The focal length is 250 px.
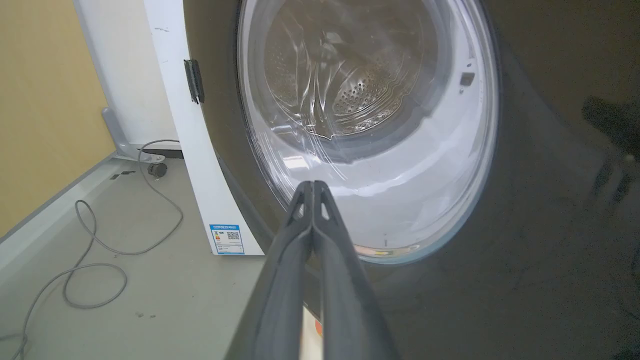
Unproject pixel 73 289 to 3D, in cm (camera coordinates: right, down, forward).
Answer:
(-59.8, 28.5, 57.1)

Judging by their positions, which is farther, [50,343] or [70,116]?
[70,116]

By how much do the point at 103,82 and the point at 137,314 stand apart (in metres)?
0.83

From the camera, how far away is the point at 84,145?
0.82 m

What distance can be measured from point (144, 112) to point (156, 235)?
52.8cm

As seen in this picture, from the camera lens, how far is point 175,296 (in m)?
0.57

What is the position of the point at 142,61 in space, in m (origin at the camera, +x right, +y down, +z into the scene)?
(-0.616, -0.401, 0.846)

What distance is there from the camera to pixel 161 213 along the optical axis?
0.80m

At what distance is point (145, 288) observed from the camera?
58.4 centimetres

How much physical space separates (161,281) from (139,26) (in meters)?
0.81

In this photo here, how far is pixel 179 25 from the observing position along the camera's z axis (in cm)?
34.2

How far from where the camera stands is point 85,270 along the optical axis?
2.017 feet

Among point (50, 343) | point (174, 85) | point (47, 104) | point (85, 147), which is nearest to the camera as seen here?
point (174, 85)

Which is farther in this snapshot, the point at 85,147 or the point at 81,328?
the point at 85,147

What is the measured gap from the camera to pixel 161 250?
0.68 m

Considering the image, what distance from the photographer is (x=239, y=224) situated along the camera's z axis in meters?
0.57

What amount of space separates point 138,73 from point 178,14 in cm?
71.5

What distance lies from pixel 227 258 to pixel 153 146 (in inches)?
26.90

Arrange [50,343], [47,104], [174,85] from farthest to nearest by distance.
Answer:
1. [47,104]
2. [50,343]
3. [174,85]

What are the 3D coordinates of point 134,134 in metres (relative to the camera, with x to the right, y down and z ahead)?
(-0.762, -0.166, 1.007)

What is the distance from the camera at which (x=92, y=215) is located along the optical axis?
78.2cm

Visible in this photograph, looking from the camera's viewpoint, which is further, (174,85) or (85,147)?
(85,147)

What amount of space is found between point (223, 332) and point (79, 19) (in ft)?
3.44
